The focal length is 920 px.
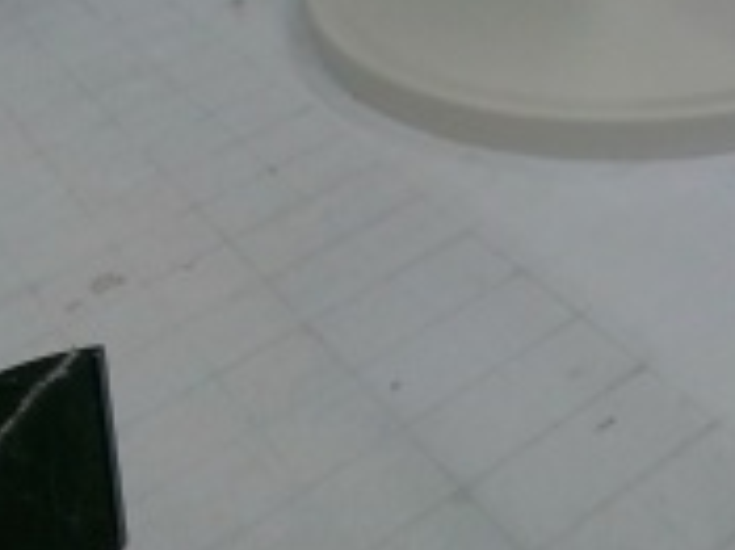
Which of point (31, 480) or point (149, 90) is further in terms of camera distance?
point (149, 90)

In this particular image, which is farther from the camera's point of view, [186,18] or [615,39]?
[186,18]

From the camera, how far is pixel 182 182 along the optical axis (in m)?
0.259

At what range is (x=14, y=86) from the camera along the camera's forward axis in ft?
1.030

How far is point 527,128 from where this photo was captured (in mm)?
242

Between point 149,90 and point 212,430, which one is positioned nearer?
point 212,430

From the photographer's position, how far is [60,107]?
300mm

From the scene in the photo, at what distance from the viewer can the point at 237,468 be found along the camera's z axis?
18.2 centimetres

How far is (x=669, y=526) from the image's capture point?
0.159 meters

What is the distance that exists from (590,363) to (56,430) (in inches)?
5.07

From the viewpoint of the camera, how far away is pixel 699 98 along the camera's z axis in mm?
234

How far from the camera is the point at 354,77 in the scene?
0.912ft

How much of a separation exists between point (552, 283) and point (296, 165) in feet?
0.278

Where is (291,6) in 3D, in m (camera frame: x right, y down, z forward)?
(-0.026, -0.093, 0.329)

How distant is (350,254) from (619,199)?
6.8 centimetres

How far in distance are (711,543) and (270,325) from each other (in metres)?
0.106

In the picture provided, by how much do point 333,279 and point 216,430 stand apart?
4.9 cm

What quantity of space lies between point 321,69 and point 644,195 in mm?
115

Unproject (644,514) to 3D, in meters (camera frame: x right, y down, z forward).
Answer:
(0.051, 0.044, 0.161)

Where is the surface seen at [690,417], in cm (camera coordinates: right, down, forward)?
(6.4, 2.8, 17.5)

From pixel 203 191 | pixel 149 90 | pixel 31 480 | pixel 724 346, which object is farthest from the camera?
pixel 149 90

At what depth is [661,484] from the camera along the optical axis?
0.542 feet

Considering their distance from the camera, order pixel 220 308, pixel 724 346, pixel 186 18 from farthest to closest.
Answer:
1. pixel 186 18
2. pixel 220 308
3. pixel 724 346
